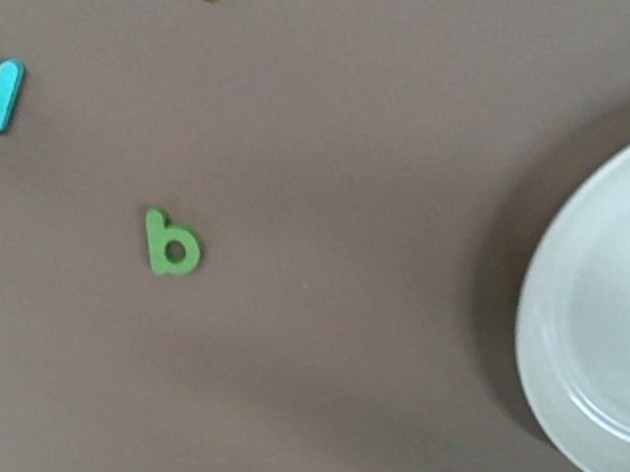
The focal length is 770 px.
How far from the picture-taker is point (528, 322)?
349mm

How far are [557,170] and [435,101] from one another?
63 mm

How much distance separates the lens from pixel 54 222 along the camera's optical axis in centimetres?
36.3

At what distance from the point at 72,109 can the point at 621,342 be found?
0.28 m

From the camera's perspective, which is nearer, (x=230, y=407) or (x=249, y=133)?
(x=249, y=133)

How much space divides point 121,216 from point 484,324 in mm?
182

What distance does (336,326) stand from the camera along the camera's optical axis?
377 mm

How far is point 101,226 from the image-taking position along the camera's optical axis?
36.3 centimetres

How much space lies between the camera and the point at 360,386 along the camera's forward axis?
387 mm

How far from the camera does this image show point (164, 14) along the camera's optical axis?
33.1cm

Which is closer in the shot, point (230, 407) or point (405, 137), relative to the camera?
point (405, 137)

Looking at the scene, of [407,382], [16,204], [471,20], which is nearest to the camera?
[471,20]

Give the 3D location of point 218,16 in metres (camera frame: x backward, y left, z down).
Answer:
(-0.330, 0.042, -0.095)

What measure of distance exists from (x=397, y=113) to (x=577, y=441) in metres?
0.18

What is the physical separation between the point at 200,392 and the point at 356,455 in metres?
0.09

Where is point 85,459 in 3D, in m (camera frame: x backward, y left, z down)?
(-0.408, 0.126, 0.123)

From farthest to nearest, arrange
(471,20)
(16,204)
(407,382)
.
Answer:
(407,382), (16,204), (471,20)

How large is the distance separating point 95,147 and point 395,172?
0.456 ft

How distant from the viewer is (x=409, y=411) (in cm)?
39.1

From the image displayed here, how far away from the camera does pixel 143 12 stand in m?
0.33

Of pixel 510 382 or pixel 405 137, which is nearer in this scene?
pixel 405 137

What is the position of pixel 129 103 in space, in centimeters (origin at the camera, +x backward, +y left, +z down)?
(-34.4, 8.5, -6.0)

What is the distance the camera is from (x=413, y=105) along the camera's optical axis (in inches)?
13.42
